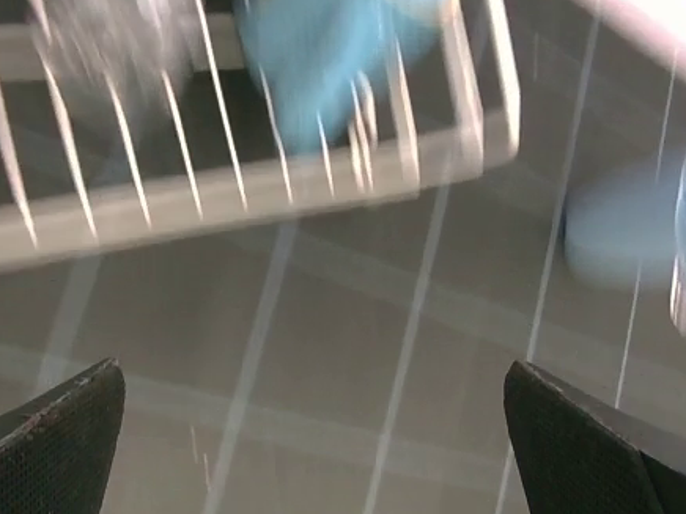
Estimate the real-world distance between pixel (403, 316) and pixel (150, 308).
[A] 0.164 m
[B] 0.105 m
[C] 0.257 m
A
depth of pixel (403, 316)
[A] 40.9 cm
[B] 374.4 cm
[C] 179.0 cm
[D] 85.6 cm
A
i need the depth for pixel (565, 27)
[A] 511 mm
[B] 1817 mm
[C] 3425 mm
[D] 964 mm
A
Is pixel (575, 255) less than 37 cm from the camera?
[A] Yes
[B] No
B
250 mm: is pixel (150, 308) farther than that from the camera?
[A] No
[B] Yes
B
